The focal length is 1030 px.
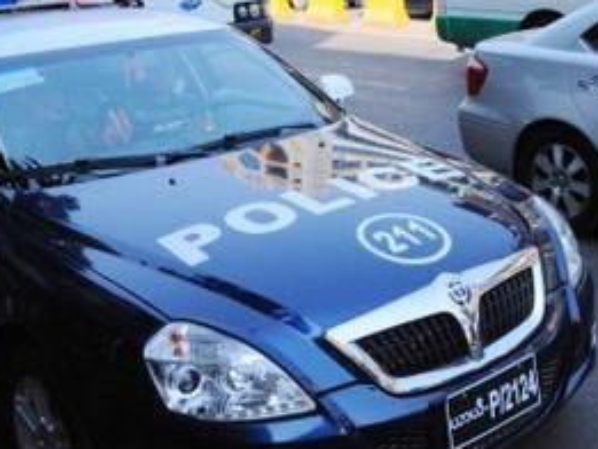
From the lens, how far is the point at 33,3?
4.93m

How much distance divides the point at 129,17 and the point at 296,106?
34.5 inches

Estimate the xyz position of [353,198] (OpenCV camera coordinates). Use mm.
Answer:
(183, -88, 3406)

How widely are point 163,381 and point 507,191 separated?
1467 millimetres

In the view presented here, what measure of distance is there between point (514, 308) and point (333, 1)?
59.1ft

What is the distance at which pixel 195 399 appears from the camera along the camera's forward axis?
278 centimetres

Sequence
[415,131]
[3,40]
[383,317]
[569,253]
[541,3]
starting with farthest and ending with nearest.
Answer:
[541,3], [415,131], [3,40], [569,253], [383,317]

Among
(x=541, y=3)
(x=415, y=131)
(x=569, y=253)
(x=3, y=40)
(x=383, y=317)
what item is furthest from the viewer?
(x=541, y=3)

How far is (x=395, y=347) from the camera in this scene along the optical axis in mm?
2846

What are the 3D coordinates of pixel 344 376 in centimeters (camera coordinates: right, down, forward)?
(13, 40, 277)

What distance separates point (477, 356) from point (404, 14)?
16.0 meters

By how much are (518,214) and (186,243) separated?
111 centimetres

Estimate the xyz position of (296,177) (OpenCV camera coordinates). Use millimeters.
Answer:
(-5, -165, 3603)

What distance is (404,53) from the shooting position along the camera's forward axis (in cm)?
1466

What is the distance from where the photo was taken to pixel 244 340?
9.12 feet

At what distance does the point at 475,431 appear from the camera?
2941mm

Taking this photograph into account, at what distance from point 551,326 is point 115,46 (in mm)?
2092

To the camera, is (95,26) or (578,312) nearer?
(578,312)

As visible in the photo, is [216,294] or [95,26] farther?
[95,26]

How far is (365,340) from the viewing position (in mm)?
2819

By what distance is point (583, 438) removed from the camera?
3609 mm

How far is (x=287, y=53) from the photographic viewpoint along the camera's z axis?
50.2ft
